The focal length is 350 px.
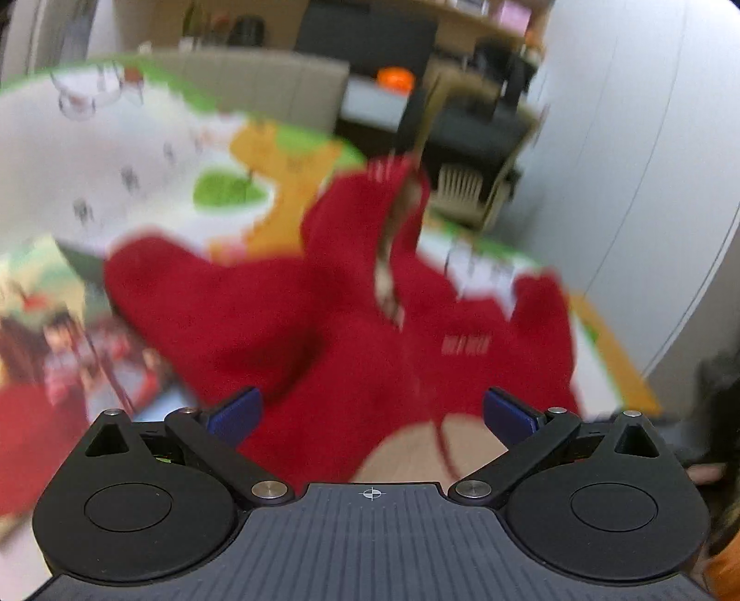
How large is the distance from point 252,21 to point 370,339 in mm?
1996

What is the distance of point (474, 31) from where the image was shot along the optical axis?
144.7 centimetres

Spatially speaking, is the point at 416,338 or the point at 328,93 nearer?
the point at 416,338

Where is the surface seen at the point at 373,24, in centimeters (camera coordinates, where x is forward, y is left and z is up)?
(137.6, -0.9, 147.9)

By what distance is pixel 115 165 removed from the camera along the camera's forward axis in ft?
1.274

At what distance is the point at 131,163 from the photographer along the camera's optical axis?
0.414 meters

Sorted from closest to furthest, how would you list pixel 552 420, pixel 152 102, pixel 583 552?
pixel 583 552 < pixel 552 420 < pixel 152 102

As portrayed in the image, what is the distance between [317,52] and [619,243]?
1.625 m

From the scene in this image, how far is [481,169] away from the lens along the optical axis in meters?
1.220

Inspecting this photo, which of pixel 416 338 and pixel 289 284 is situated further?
pixel 416 338

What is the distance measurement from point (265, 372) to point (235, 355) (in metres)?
0.024

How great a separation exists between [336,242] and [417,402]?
19.5 centimetres

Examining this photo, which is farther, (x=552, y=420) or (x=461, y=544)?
(x=552, y=420)

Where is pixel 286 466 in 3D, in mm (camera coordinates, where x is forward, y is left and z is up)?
(190, 51, -96)

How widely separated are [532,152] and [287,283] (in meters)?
1.629

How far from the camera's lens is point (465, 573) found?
1.55 inches

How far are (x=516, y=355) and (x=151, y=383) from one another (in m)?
0.333

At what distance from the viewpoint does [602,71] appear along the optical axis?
898 mm

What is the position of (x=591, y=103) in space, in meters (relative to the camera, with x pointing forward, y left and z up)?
(0.992, -0.873, 0.807)

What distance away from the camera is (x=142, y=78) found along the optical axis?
461 millimetres

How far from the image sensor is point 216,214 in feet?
1.573

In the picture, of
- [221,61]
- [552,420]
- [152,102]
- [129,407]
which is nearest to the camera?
[552,420]

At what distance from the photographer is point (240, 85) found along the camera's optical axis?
3.838 feet
